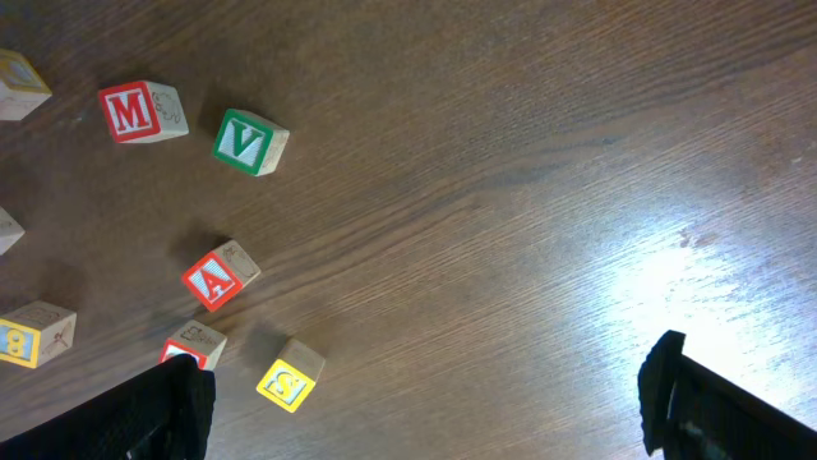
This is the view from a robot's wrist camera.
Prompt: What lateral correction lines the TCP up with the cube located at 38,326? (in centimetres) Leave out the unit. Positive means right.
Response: -24.8

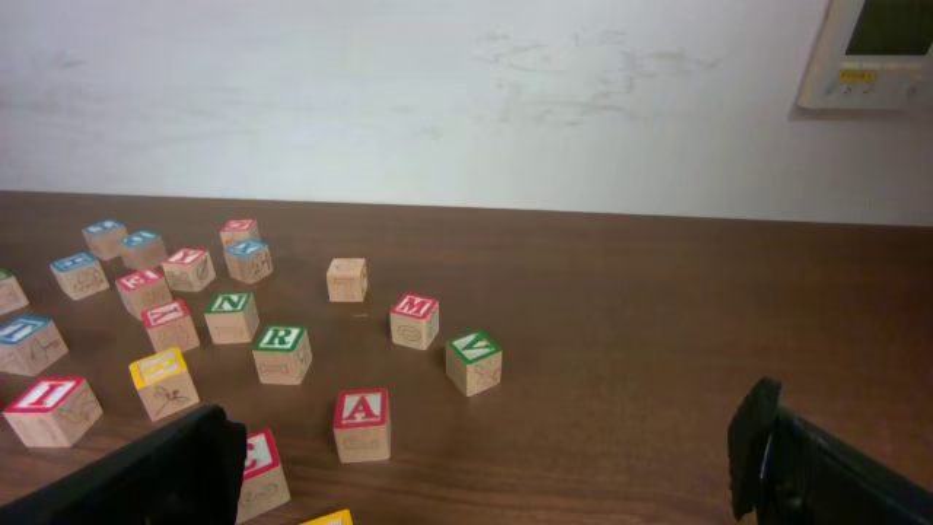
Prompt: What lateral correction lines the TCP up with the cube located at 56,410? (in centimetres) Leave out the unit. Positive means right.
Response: -24.5

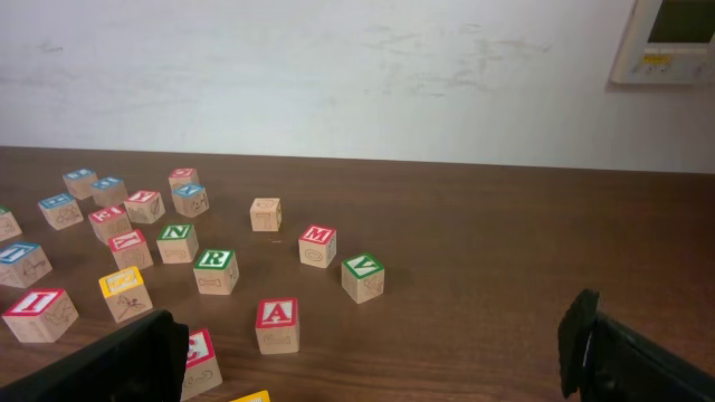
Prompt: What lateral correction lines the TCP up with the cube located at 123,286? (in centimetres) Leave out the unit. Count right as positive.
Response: -19.9

